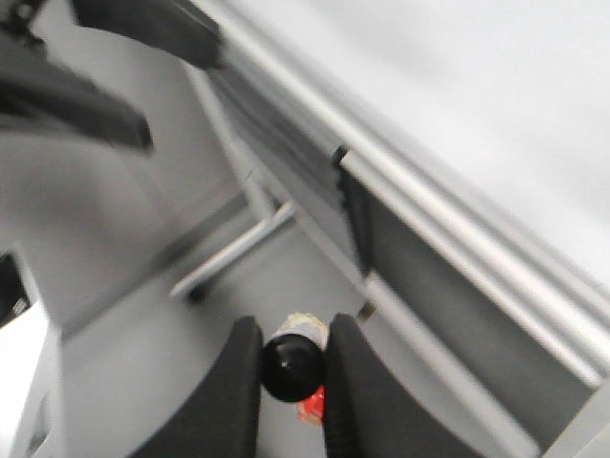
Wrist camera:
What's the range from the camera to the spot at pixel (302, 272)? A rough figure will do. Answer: Estimated at 129 centimeters.
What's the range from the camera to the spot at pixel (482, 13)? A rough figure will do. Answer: Estimated at 24 centimeters.
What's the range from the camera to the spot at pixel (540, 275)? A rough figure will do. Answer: Estimated at 36 centimeters.
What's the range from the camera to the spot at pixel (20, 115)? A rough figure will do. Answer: Estimated at 18 centimeters.
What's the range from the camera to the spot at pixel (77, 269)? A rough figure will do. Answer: Estimated at 118 centimeters.
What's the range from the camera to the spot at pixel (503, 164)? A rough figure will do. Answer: Estimated at 30 centimeters.
